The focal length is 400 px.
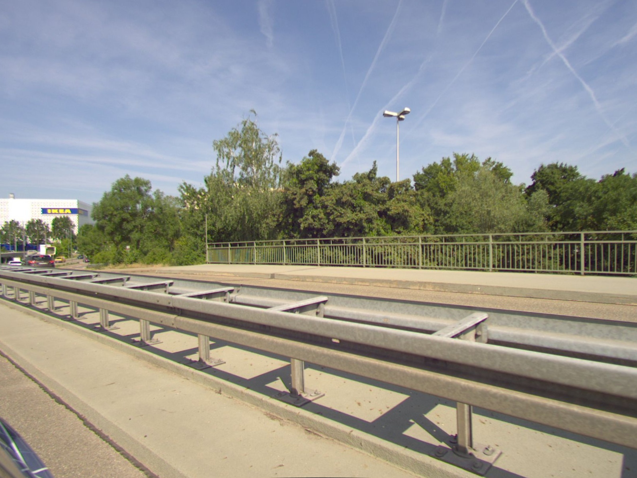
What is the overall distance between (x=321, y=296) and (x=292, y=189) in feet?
32.3

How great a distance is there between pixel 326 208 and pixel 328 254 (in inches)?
110

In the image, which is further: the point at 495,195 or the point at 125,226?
the point at 495,195

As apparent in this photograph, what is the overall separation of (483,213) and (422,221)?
18.1 m

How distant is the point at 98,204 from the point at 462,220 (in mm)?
29190

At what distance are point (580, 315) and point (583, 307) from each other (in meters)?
1.10

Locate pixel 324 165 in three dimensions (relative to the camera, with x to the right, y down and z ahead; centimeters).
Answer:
(29, -343, 1900)

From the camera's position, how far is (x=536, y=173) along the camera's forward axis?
177 ft

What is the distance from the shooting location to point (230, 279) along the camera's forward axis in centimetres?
1587

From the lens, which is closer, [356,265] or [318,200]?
[356,265]

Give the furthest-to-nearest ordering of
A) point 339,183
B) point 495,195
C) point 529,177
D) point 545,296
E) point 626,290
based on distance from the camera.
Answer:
1. point 529,177
2. point 495,195
3. point 339,183
4. point 545,296
5. point 626,290

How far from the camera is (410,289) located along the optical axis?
36.4 ft

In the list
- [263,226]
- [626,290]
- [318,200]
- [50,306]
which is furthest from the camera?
[263,226]

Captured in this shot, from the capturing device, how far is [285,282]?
555 inches

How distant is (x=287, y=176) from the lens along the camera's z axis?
22137 millimetres

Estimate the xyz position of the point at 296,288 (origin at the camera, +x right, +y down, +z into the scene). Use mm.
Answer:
(-670, 1442, 12033)

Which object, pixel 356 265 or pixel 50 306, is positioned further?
pixel 356 265

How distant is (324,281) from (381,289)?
2649mm

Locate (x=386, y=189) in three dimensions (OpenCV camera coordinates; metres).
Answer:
(3.22, -2.27, 18.79)

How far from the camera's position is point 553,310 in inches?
290

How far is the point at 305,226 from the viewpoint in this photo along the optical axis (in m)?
18.5

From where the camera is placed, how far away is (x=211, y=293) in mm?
11269

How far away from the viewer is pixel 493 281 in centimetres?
1037
